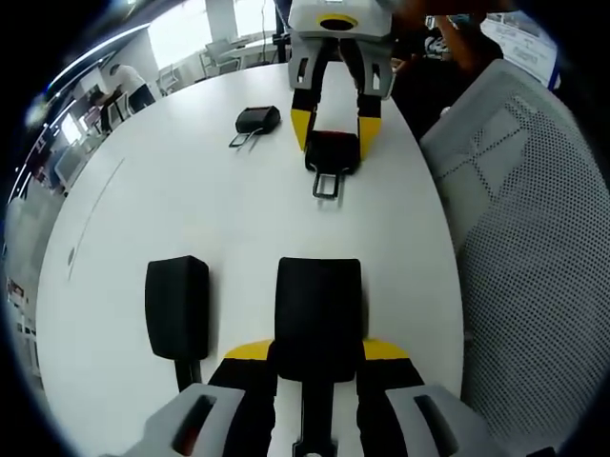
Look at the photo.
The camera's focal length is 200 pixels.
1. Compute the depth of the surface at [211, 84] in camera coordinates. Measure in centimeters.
~36.2 centimeters
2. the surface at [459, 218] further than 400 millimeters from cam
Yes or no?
no
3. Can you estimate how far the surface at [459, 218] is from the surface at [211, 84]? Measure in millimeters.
~613 millimeters
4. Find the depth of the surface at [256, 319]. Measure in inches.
~4.9 inches
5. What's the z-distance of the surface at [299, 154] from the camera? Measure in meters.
~0.193 meters
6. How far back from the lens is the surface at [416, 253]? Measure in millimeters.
~144 millimeters
